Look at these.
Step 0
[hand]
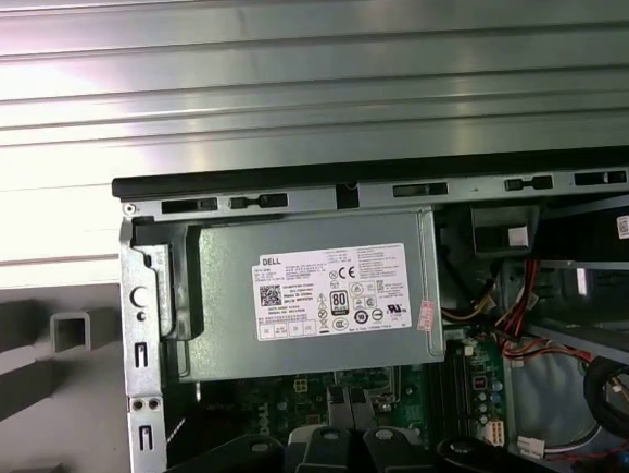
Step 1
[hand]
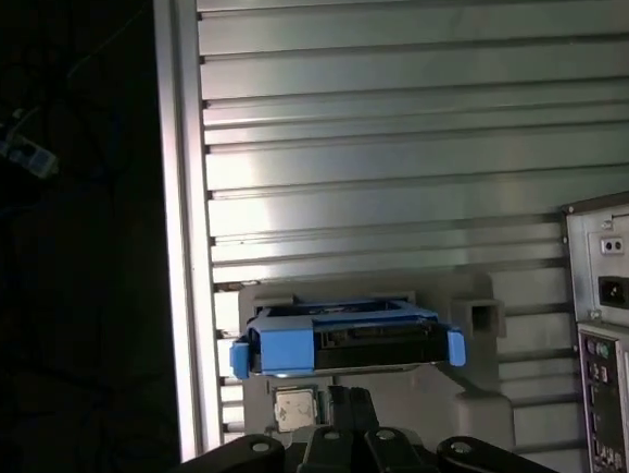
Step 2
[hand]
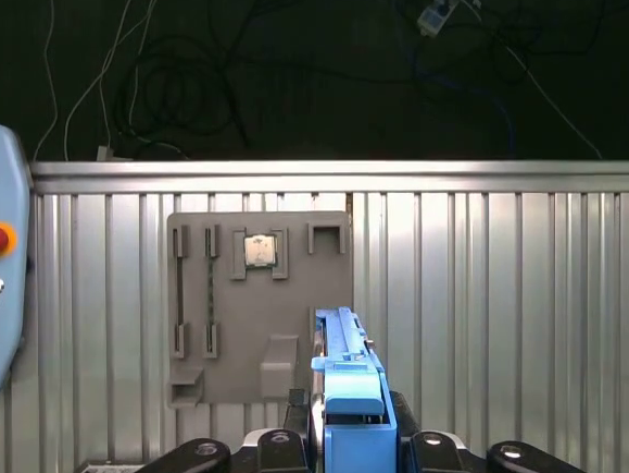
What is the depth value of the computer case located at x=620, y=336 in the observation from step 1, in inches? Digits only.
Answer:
12.2
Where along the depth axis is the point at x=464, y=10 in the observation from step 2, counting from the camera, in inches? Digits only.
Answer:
52.4
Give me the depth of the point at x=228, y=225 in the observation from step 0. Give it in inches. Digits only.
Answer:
8.4
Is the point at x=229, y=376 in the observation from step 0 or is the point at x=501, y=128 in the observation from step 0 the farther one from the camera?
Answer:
point at x=501, y=128 in the observation from step 0
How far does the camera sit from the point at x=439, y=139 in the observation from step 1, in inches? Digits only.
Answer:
14.9
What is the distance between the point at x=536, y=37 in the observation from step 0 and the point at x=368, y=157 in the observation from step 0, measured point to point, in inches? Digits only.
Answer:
7.5
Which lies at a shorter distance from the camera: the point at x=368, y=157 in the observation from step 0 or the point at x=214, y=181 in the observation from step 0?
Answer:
point at x=214, y=181 in the observation from step 0
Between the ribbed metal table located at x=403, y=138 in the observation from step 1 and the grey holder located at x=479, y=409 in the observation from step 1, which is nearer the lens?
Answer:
grey holder
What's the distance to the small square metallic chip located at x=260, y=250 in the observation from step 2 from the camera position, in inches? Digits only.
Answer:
18.8
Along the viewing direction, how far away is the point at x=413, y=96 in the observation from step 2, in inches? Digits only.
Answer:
52.6
